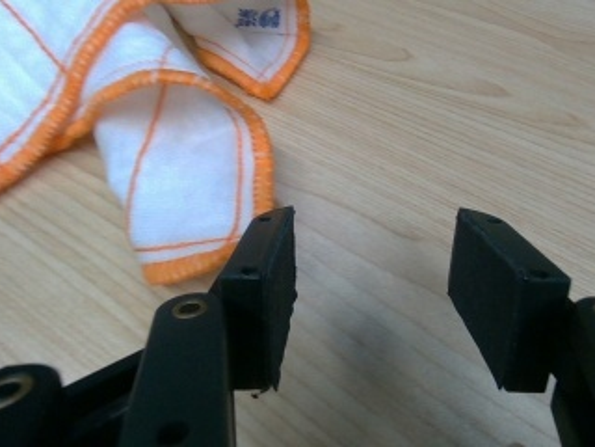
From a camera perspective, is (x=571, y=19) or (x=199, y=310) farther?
(x=571, y=19)

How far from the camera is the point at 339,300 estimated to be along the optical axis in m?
0.133

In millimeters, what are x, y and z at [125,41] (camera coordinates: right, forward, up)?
(-60, 147, 64)

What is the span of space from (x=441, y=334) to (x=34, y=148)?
162mm

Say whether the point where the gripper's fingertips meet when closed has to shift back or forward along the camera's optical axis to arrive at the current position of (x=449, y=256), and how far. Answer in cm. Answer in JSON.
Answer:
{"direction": "forward", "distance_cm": 2.8}

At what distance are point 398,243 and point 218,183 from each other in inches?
2.59

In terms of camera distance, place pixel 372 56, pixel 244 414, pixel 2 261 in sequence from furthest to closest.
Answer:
pixel 372 56
pixel 2 261
pixel 244 414

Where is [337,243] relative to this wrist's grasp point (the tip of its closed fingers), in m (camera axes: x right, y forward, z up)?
(-0.005, 0.034, -0.001)

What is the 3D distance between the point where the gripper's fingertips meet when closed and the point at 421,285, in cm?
3.6

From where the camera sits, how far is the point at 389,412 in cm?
11.5

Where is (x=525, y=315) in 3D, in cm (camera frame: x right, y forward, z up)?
(4.0, 6.7, -1.6)

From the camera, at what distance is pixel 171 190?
5.28 inches

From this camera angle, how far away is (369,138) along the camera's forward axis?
0.170 m

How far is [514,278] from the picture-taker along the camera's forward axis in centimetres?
6.8

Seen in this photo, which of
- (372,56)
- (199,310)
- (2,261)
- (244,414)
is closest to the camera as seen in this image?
(199,310)

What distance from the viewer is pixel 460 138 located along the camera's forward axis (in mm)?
168

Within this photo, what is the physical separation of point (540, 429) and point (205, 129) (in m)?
0.139

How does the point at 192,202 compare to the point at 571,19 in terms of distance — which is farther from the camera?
the point at 571,19

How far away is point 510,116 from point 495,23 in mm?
72

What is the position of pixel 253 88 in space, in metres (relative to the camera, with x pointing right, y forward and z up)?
(-0.019, 0.185, 0.061)

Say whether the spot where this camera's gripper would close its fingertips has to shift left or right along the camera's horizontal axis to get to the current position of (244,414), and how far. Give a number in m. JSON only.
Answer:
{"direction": "left", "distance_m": 0.034}

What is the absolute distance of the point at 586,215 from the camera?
14.5 cm

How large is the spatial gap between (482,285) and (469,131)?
0.366ft

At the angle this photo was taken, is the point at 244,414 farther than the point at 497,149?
No

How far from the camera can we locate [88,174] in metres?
0.166

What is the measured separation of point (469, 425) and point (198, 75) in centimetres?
13.8

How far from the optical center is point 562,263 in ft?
0.444
